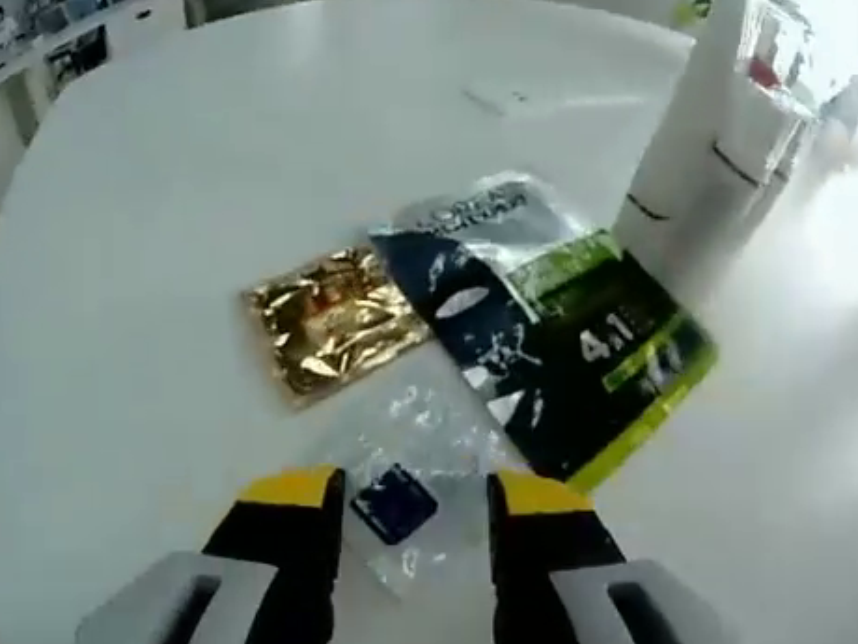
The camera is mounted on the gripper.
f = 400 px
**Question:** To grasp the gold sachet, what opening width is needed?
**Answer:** 0.060 meters

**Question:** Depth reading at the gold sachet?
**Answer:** 0.161 meters

